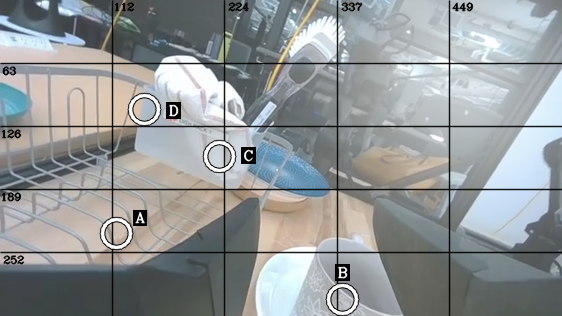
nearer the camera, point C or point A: Point A.
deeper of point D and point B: Point D.
